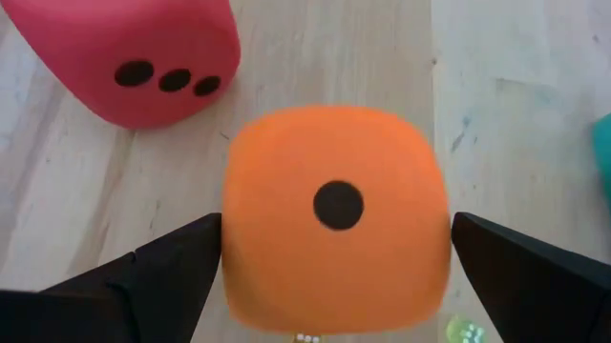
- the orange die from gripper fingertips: 0.01 m
